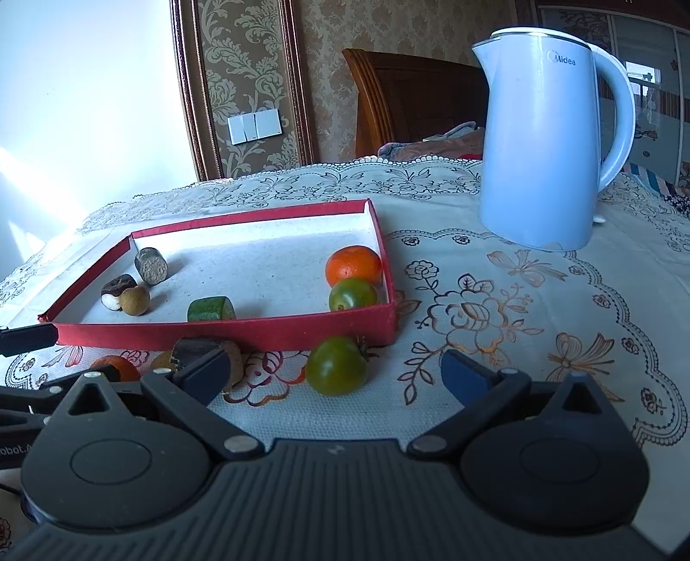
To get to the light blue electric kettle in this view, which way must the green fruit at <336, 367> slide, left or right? Right
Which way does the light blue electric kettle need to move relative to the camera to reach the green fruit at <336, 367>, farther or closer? Closer
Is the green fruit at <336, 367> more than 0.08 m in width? No
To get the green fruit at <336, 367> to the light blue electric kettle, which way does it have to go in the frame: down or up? Up
